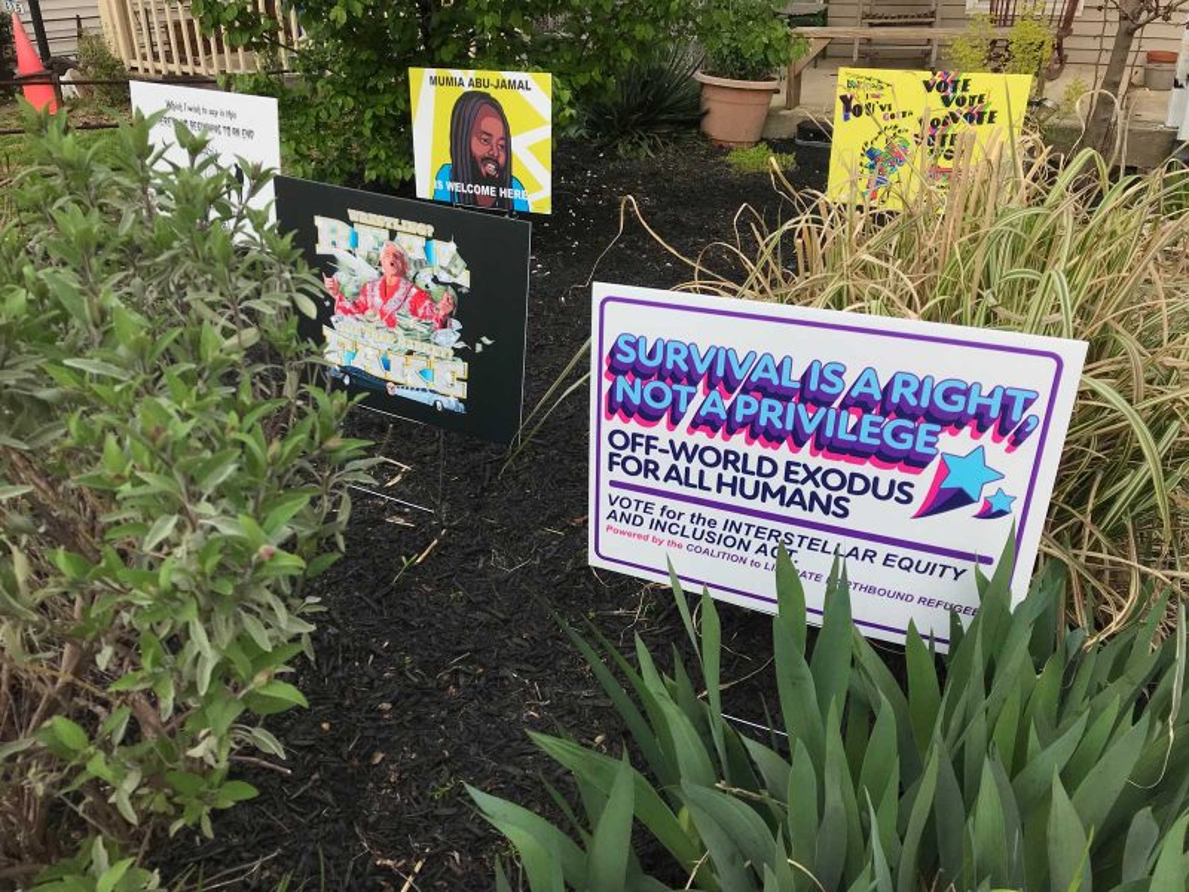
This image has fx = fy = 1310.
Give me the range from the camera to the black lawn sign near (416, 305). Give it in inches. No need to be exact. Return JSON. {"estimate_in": 91}
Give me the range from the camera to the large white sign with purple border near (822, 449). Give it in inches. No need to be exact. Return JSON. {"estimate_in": 76}
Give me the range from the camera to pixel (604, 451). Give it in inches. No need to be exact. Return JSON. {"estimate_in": 81}
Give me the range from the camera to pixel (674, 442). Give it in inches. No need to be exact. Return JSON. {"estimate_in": 79}
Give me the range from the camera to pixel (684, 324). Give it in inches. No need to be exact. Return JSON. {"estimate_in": 77}
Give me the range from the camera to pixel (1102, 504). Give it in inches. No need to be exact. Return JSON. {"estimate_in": 85}
